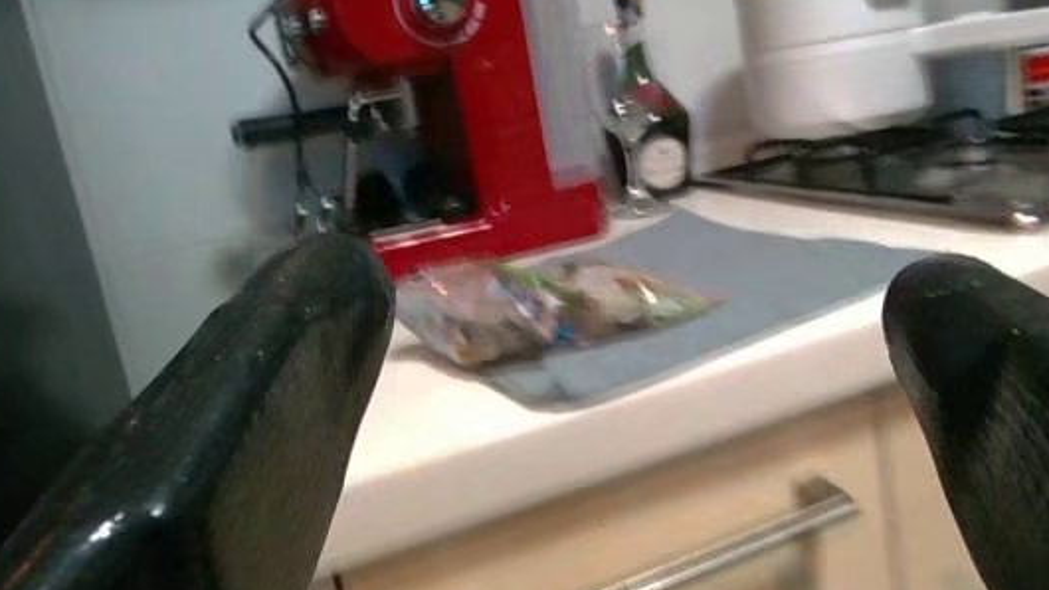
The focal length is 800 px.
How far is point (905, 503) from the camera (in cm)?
42.2
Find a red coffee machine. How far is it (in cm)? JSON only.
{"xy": [452, 38], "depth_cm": 65.4}
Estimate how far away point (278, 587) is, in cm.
7.0
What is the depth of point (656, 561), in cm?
36.8
